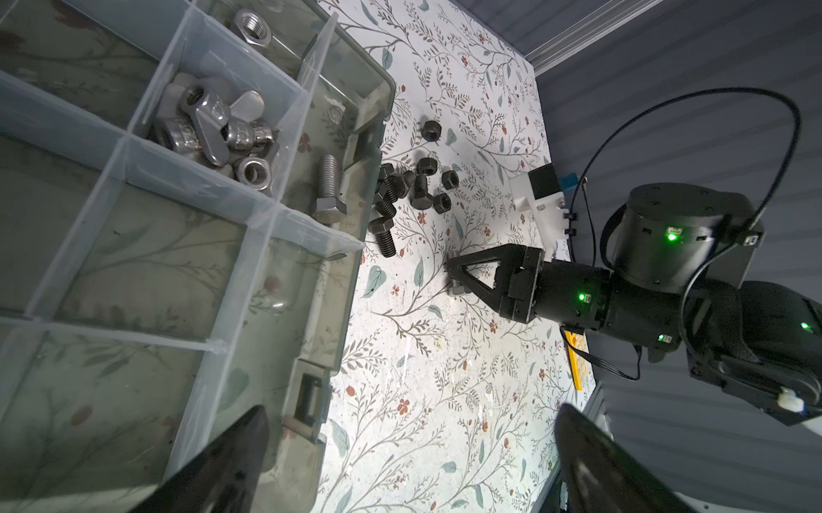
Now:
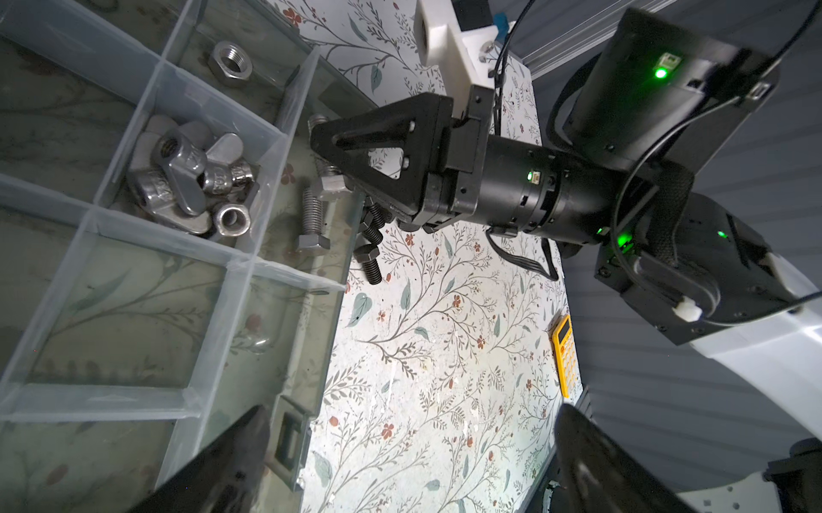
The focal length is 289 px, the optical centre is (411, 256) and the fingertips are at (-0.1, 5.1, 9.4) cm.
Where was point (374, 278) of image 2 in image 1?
[388, 250]
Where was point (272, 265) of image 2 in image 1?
[295, 214]
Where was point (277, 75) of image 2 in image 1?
[293, 48]
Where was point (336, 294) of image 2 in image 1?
[353, 257]
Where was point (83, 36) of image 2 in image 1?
out of view
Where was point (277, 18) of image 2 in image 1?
out of view
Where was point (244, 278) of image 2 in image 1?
[263, 236]
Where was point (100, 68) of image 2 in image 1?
[130, 22]
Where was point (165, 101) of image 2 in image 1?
[190, 57]
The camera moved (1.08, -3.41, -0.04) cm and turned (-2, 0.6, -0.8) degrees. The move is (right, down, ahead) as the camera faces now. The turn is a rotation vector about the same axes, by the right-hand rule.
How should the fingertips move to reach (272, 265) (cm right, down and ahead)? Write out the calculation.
In image 1: (295, 214)
Lens distortion: small
Without the rotation = (295, 214) rotated by (2, -0.6, 0.8) degrees = (291, 202)
Shift in y = 202 - 265 = -63 px
Pixels from centre = 202 - 256 = -54 px
Depth = (focal length * move down - pixels from centre * move ahead) / shift = (289 * (-3.41) - (-54) * (-0.04)) / (-63) = (-985.49 - 2.16) / (-63) = -987.65 / (-63) = 15.7 cm
Right of the camera = (x - centre x) * depth / focal length = (272 - 411) * 15.7 / 289 = -7.6 cm
Down from the camera = (y - centre y) * depth / focal length = (265 - 256) * 15.7 / 289 = 0.5 cm
Offset = (right, down, depth) - fingertips = (-7.6, 0.5, 15.7) - (-0.1, 5.1, 9.4) = (-7.5, -4.6, 6.3) cm
Between the fingers? no
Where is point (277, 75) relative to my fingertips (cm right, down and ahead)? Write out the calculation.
In image 1: (293, 48)
Lens distortion: small
Without the rotation = (293, 48) rotated by (2, -0.6, 0.8) degrees = (289, 30)
Shift in y = 30 - 75 = -45 px
Pixels from centre = 30 - 256 = -226 px
Depth = (focal length * move down - pixels from centre * move ahead) / shift = (289 * (-3.41) - (-226) * (-0.04)) / (-45) = (-985.49 - 9.04) / (-45) = -994.53 / (-45) = 22.1 cm
Right of the camera: about -10.3 cm
Down from the camera: about -13.0 cm
Offset = (right, down, depth) - fingertips = (-10.3, -13.0, 22.1) - (-0.1, 5.1, 9.4) = (-10.2, -18.1, 12.7) cm
Between the fingers? no
